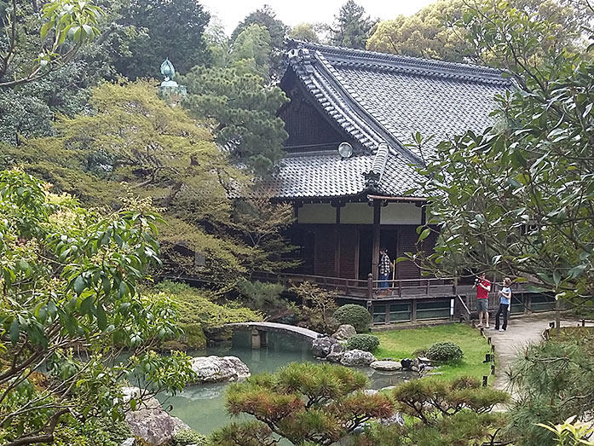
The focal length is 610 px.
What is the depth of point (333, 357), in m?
11.742
